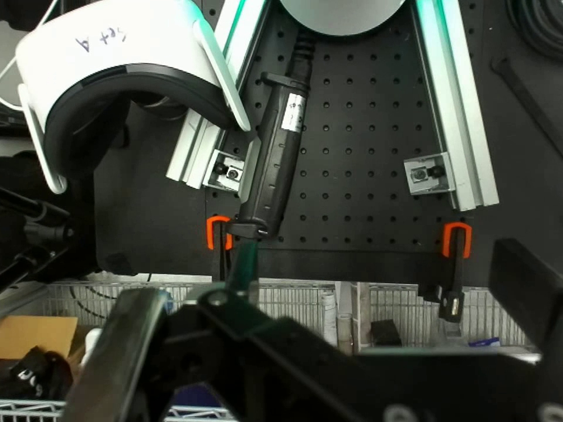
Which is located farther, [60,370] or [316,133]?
[60,370]

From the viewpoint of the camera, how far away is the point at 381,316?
3.790 feet

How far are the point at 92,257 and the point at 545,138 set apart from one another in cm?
114.6

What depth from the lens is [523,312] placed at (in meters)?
0.135

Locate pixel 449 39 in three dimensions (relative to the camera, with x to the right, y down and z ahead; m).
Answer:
(0.166, -0.169, 0.418)

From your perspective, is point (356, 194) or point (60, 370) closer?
point (356, 194)

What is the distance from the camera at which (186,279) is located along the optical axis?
1278mm

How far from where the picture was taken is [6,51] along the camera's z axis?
3.996 ft

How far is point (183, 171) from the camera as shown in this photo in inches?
18.59

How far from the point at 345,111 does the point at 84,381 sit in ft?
1.404

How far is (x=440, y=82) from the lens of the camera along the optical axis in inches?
16.53

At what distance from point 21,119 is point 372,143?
1.165 ft

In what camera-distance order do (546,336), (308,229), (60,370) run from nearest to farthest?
(546,336) < (308,229) < (60,370)

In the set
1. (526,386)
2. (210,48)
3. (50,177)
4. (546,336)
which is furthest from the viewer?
(50,177)

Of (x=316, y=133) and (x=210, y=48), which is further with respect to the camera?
(x=316, y=133)

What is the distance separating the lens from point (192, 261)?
1.737 ft

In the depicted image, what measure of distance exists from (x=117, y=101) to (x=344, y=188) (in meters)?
0.251

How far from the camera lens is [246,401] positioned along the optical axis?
0.102 metres

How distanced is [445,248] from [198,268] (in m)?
0.290

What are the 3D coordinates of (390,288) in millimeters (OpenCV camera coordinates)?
(294, 208, 1149)

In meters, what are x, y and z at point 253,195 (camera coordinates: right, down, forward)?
(-0.030, -0.017, 0.462)

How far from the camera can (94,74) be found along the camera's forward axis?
347 millimetres

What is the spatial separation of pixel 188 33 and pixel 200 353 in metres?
0.303
